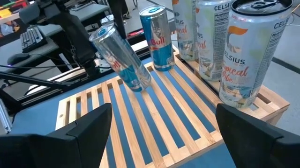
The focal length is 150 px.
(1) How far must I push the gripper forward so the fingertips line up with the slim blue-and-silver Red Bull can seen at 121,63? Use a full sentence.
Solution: The gripper's remaining advance to be level with the slim blue-and-silver Red Bull can seen at 121,63 is 0.175 meters.
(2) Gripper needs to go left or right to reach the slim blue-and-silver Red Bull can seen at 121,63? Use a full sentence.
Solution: Aligning the TCP with the slim blue-and-silver Red Bull can seen at 121,63 requires a shift to the left.
